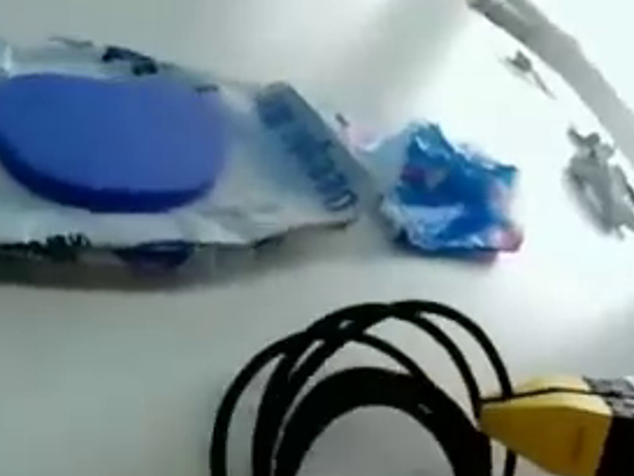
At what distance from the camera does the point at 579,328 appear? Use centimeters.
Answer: 34.7
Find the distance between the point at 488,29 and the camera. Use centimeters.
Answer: 117.2
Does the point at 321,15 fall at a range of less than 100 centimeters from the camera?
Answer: yes
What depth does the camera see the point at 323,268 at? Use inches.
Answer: 8.4
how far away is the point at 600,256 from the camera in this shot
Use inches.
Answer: 19.8
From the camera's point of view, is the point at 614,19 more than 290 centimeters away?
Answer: no
